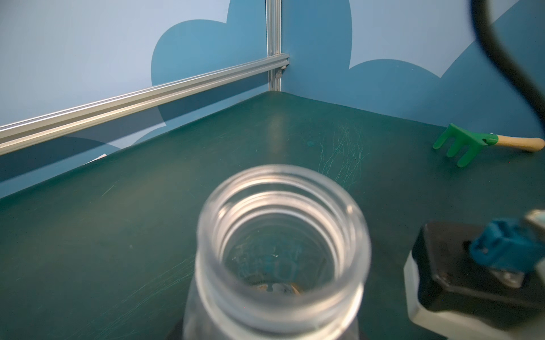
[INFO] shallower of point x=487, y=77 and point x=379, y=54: point x=487, y=77
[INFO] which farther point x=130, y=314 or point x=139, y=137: point x=139, y=137
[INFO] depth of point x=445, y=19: 39.0 cm
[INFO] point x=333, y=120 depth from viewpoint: 41.4 cm
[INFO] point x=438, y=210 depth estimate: 23.8 cm
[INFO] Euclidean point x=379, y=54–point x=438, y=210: 41.4 cm
